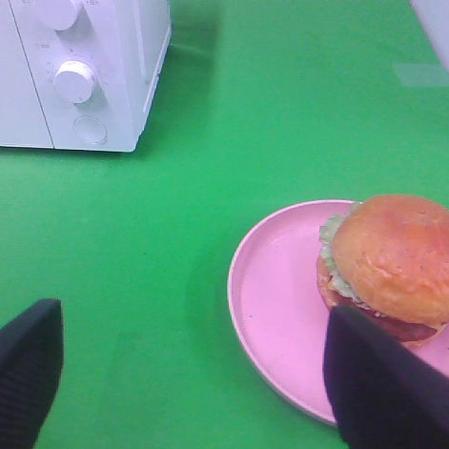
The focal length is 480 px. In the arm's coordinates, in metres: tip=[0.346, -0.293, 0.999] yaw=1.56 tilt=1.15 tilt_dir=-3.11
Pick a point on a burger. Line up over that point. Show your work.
Burger: at (399, 261)
Going straight down, the gripper lands: below the image
Gap right in the image ≈ 0.113 m
Gap up in the image ≈ 0.116 m
Image right, in the arm's axes = (cos(yaw), sin(yaw)) = (cos(1.56), sin(1.56)) = (0.011, 1.000)
Image up, in the arm's axes = (-sin(yaw), cos(yaw)) = (-1.000, 0.011)
Move = gap right × image right + gap up × image up = 0.113 × (0.011, 1.000) + 0.116 × (-1.000, 0.011) = (-0.115, 0.114) m
New position = tip + move = (0.346, -0.293) + (-0.115, 0.114) = (0.231, -0.179) m
Distance to move = √((-0.115)² + 0.114²) = 0.162 m
Already lined up (within 0.02 m)? 0.162 ≥ 0.02, so no
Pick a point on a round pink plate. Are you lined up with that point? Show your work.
Round pink plate: at (275, 296)
Going straight down, the gripper lands: below the image
Gap right in the image ≈ 0.052 m
Gap up in the image ≈ 0.173 m
Image right, in the arm's axes = (cos(yaw), sin(yaw)) = (cos(1.56), sin(1.56)) = (0.011, 1.000)
Image up, in the arm's axes = (-sin(yaw), cos(yaw)) = (-1.000, 0.011)
Move = gap right × image right + gap up × image up = 0.052 × (0.011, 1.000) + 0.173 × (-1.000, 0.011) = (-0.172, 0.054) m
New position = tip + move = (0.346, -0.293) + (-0.172, 0.054) = (0.174, -0.239) m
Distance to move = √((-0.172)² + 0.054²) = 0.180 m
Lined up (within 0.02 m)? 0.180 ≥ 0.02, so no
